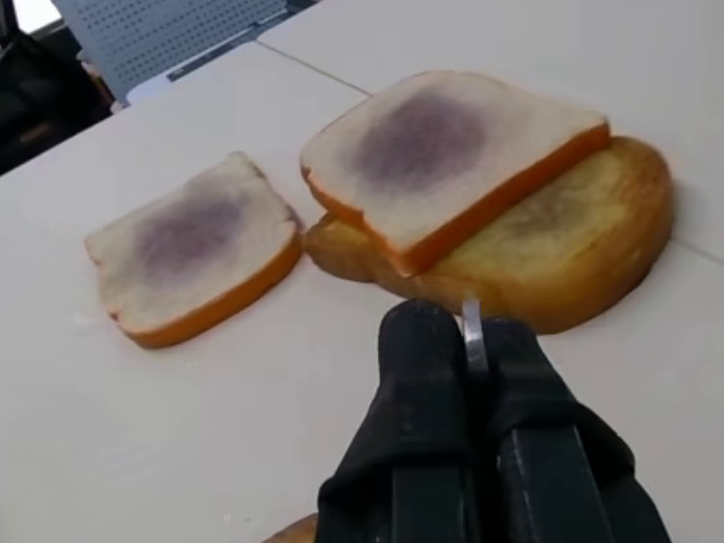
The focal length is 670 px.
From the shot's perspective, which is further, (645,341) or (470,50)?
(470,50)

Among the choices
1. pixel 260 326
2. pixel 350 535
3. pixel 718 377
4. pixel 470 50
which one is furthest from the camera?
pixel 470 50

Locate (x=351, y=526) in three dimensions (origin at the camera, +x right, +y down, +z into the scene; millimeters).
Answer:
(-1, 25, 63)

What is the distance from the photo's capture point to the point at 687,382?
217 mm

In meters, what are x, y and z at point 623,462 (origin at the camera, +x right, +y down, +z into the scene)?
(0.027, 0.020, 0.068)

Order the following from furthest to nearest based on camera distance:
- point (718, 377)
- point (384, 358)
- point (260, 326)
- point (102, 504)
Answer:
1. point (260, 326)
2. point (102, 504)
3. point (718, 377)
4. point (384, 358)

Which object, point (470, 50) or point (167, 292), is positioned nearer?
point (167, 292)

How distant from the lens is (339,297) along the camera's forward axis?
314mm

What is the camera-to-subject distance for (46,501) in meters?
0.28

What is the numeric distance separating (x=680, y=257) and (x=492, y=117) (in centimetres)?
11.4

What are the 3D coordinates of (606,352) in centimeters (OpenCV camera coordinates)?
(8.9, 2.9, 23.8)

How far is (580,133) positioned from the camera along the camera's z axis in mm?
289

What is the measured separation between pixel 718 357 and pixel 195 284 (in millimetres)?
241

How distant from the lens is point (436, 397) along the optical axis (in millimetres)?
73

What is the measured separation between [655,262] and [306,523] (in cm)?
16.8

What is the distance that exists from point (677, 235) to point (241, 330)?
0.20 meters

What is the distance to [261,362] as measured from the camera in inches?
11.75

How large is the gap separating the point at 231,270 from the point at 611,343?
0.621 ft

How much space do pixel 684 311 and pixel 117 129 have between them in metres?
0.51

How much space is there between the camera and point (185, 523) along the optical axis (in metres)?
0.24

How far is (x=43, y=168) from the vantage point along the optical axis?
0.58 metres

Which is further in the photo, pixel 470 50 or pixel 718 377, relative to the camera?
pixel 470 50

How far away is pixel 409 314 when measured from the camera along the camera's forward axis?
9.5 cm
